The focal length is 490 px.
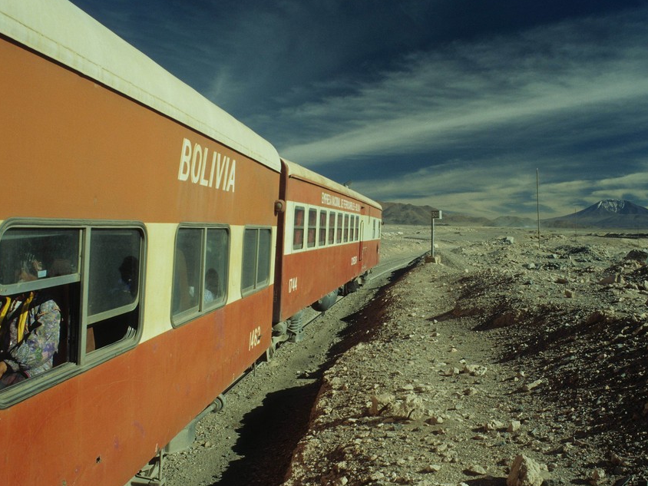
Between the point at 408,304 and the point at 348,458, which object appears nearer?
the point at 348,458

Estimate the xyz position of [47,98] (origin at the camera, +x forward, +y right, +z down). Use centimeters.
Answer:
(232, -131, -68)

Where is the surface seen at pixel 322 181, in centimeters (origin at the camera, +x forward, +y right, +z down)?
(991, -2, -124)

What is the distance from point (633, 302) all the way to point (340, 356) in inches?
214

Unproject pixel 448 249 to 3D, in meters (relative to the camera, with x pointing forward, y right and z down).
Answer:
(40.59, 10.38, 0.51)

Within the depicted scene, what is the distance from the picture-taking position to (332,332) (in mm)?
12781

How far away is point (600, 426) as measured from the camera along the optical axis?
479 cm

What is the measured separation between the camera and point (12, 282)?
222 cm

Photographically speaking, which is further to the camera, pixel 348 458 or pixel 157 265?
pixel 348 458

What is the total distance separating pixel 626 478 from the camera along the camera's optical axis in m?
3.81

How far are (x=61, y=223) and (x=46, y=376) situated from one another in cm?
77

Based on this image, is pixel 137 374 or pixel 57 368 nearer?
pixel 57 368

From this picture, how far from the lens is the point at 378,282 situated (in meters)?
22.5

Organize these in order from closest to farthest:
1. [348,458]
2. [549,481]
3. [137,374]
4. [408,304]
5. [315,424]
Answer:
1. [137,374]
2. [549,481]
3. [348,458]
4. [315,424]
5. [408,304]

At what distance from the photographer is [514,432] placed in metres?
4.94

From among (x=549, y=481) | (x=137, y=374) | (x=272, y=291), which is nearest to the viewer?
(x=137, y=374)

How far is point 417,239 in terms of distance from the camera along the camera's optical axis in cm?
6790

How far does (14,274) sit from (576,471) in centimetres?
433

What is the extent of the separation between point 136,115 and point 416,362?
20.0ft

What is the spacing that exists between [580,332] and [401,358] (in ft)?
9.18

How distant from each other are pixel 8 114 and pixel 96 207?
29.2 inches

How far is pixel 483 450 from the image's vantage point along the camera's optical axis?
4.61 metres

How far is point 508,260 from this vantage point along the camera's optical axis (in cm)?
2398
